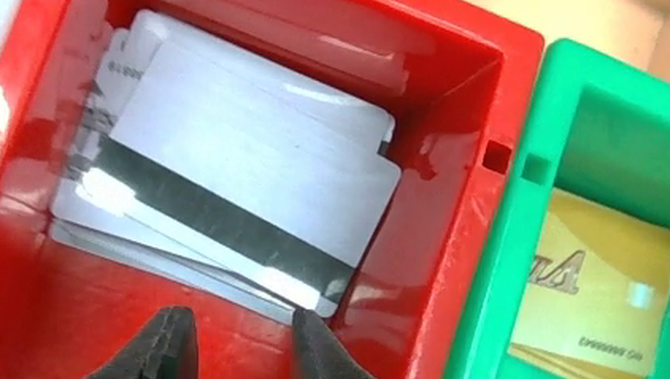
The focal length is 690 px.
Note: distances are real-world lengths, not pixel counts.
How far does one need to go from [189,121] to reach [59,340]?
0.082 metres

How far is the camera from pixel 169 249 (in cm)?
20.5

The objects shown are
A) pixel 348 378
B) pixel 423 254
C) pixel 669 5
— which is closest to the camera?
pixel 348 378

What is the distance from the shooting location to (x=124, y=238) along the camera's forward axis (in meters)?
0.203

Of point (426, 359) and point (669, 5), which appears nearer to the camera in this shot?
point (426, 359)

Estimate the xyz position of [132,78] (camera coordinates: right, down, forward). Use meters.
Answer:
(-0.062, -0.034, 0.207)

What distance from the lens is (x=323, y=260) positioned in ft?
0.701

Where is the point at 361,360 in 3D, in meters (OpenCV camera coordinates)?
(0.007, 0.047, 0.186)

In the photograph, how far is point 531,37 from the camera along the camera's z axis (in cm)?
17.9

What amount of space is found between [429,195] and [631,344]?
0.369ft

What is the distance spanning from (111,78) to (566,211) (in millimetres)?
160

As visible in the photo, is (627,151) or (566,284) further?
(566,284)

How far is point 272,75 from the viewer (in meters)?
0.218

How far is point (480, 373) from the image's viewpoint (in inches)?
6.34

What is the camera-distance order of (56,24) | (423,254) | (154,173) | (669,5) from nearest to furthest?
1. (56,24)
2. (423,254)
3. (154,173)
4. (669,5)

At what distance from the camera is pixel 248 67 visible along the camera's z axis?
0.710 ft

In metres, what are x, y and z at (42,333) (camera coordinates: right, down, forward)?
(-0.094, 0.046, 0.210)

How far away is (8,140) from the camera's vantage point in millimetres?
144

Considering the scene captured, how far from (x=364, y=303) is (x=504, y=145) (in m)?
0.061

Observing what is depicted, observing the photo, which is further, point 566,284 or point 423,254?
point 566,284

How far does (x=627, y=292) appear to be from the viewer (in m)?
0.252

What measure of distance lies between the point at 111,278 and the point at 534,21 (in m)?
0.164

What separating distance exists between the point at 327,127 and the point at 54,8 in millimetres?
95
